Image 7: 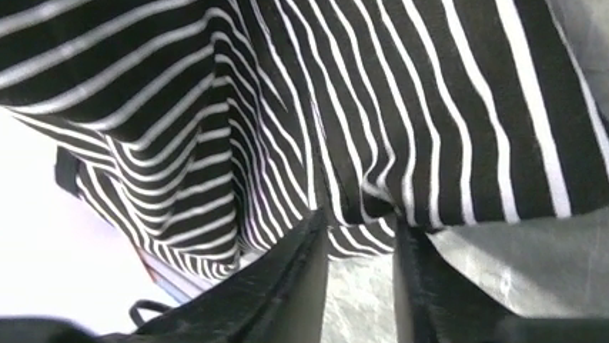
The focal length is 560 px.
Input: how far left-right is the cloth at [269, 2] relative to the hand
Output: 1.0 inches left.
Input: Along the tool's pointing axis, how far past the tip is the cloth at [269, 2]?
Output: 1.9 inches.
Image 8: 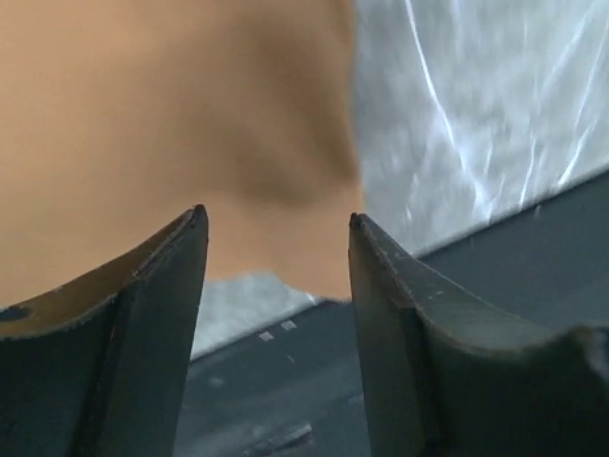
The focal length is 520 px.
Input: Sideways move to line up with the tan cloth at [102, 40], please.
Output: 2.2 inches left.
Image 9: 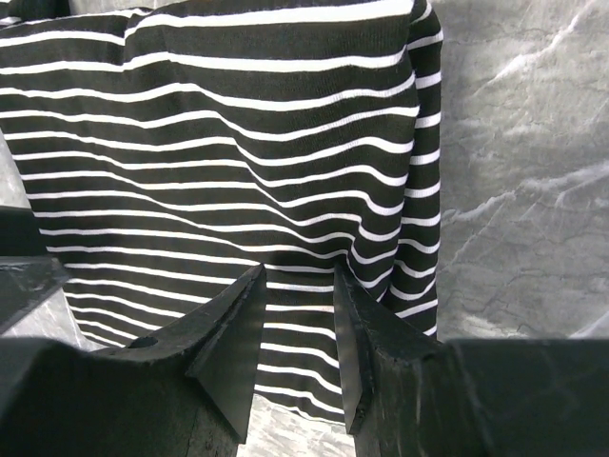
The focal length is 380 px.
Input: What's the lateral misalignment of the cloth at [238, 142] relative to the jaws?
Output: 0.8 inches left.
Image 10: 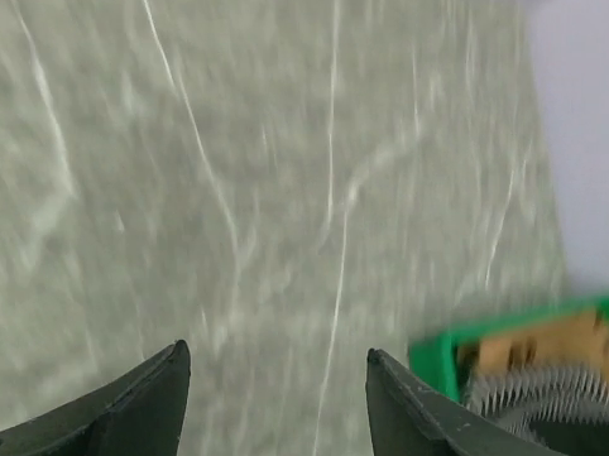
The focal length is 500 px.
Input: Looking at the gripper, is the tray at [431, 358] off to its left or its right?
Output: Right.
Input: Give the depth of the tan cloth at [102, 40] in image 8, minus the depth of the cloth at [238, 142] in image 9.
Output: 1.4 inches.
